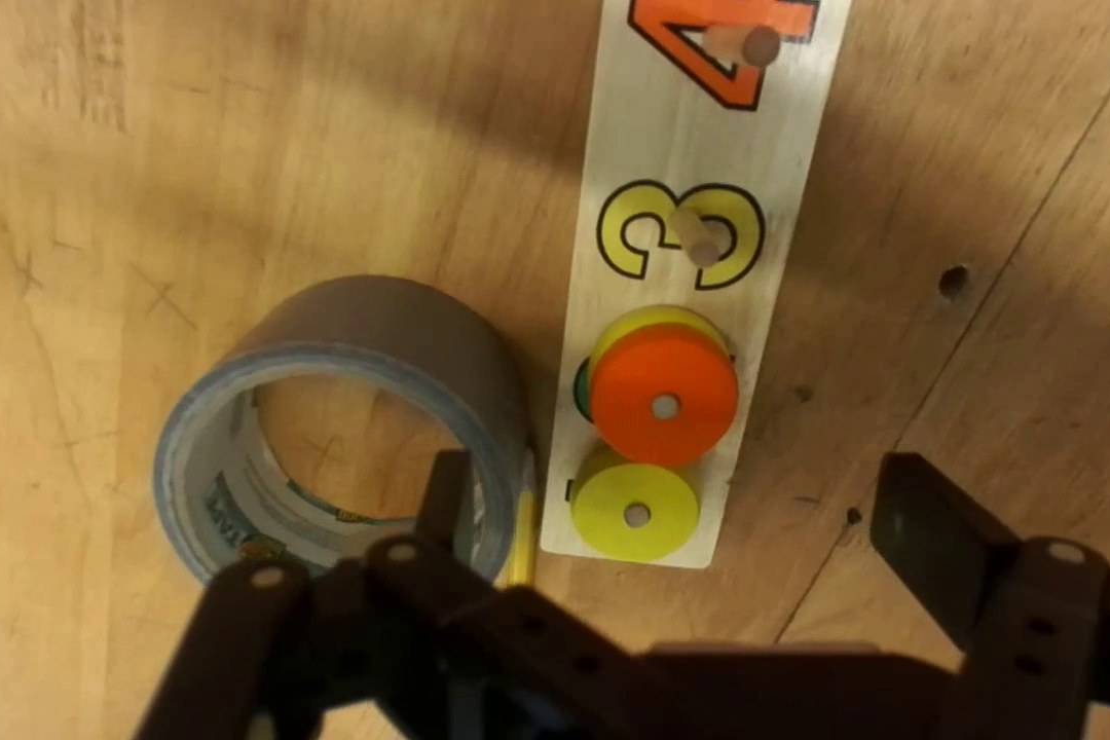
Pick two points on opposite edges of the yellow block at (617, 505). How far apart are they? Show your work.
True size ≈ 3.6 cm
Edges: (573, 491), (693, 531)
Apparent size = √((693 − 573)² + (531 − 491)²) = 126 px
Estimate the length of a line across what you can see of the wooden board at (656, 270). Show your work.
True size ≈ 5.5 cm
Edges: (573, 260), (778, 285)
Apparent size = √((778 − 573)² + (285 − 260)²) = 207 px
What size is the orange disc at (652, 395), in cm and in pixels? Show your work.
True size ≈ 3.6 cm
Edges: (590, 395), (737, 395)
Apparent size = 737 − 590 = 147 px
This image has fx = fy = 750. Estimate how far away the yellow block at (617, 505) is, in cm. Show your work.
Distance = focal length × true size / apparent size = 750 × 3.6 / 126 = 21.4 cm
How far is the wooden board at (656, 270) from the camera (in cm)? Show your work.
Distance = focal length × true size / apparent size = 750 × 5.5 / 207 = 19.9 cm
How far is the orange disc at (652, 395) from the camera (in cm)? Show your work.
Distance = focal length × true size / apparent size = 750 × 3.6 / 147 = 18.4 cm
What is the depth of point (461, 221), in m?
0.201
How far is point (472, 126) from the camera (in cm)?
19.0
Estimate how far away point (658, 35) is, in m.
0.179
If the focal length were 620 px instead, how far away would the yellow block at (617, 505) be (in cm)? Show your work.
Distance = focal length × true size / apparent size = 620 × 3.6 / 126 = 17.7 cm
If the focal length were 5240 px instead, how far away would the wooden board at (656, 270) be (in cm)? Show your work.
Distance = focal length × true size / apparent size = 5240 × 5.5 / 207 = 139.2 cm
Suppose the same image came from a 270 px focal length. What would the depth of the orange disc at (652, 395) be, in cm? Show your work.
Distance = focal length × true size / apparent size = 270 × 3.6 / 147 = 6.6 cm
